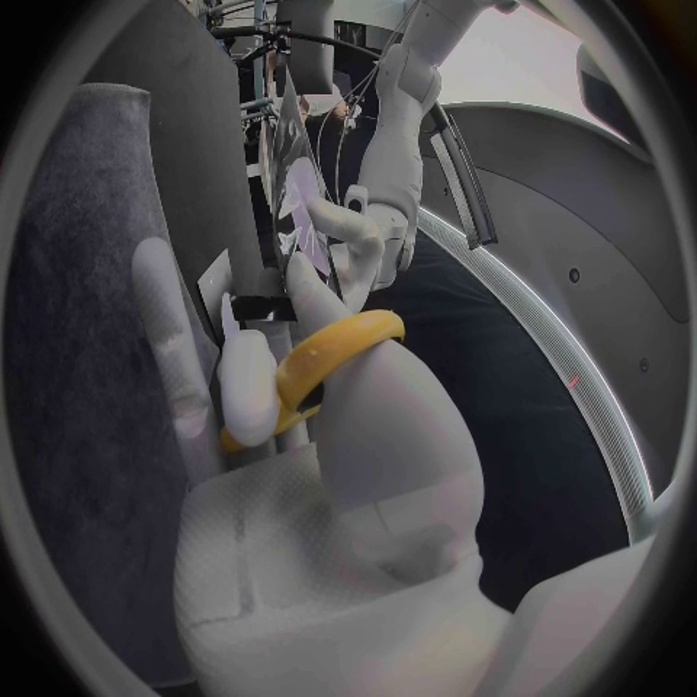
3D distance between the surface at (445,289) and the surface at (465,262) (meters): 0.55
measured depth of the surface at (462,382) (meters): 0.95
farther from camera (the surface at (417,337) vs the surface at (461,183)): surface at (417,337)
the surface at (501,259) observed depth (meters): 1.21
the surface at (465,262) z-depth (meters): 1.68
the surface at (417,337) ↔ the surface at (449,312) distance (meters): 0.37
